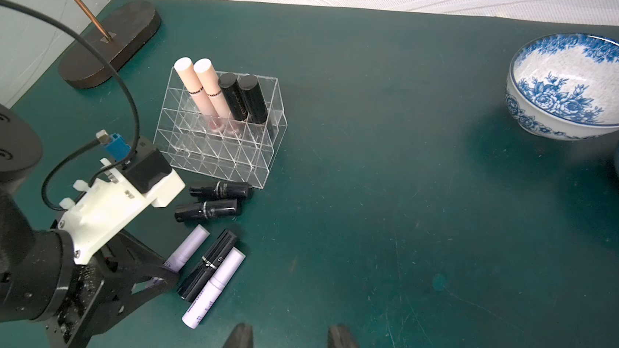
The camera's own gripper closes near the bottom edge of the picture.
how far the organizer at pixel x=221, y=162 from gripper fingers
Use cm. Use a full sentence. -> The Euclidean distance from the gripper fingertips to the organizer at pixel x=221, y=162 is 27.3 centimeters.
